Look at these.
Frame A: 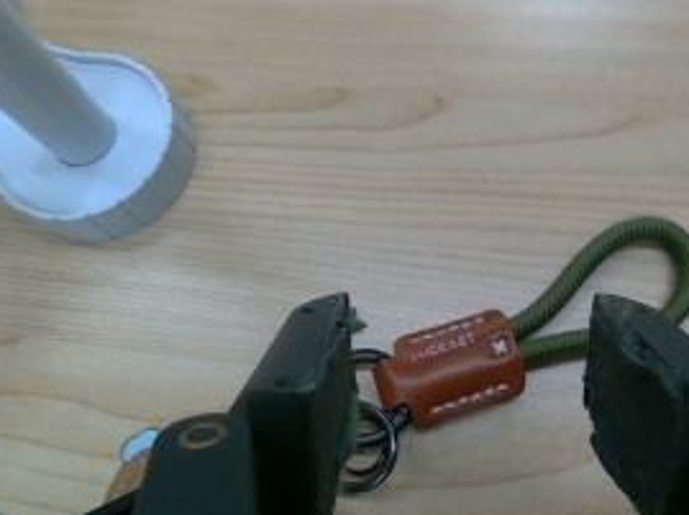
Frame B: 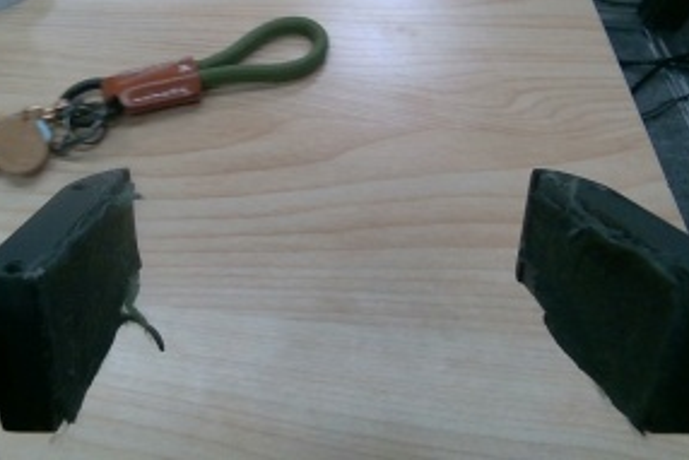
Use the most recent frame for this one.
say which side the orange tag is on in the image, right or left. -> left
